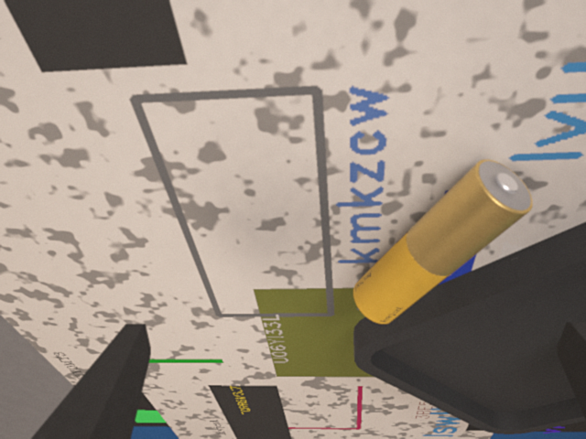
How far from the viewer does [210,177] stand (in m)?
0.150

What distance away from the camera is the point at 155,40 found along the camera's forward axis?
0.117 metres

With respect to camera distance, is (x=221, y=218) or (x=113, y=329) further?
(x=113, y=329)

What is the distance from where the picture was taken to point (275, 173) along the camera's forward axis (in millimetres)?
148

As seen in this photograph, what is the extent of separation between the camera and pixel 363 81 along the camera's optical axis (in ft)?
0.403

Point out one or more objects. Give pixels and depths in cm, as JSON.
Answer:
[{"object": "battery", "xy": [443, 240], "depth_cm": 14.2}]

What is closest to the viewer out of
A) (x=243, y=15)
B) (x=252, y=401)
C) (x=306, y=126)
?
(x=243, y=15)

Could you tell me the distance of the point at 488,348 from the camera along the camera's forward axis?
0.218 m

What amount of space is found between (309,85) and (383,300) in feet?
0.250

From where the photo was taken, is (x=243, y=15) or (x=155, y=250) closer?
(x=243, y=15)

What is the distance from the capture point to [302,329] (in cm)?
21.8

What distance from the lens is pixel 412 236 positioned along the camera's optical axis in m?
0.152

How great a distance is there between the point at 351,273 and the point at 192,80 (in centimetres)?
9.2

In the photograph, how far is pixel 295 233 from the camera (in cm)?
16.8

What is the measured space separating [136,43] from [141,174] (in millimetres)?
43

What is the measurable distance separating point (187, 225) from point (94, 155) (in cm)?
3.7

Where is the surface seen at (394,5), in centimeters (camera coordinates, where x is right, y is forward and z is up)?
(2.1, 10.8, 4.5)

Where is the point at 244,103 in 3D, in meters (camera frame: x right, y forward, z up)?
(-0.012, 0.129, 0.029)
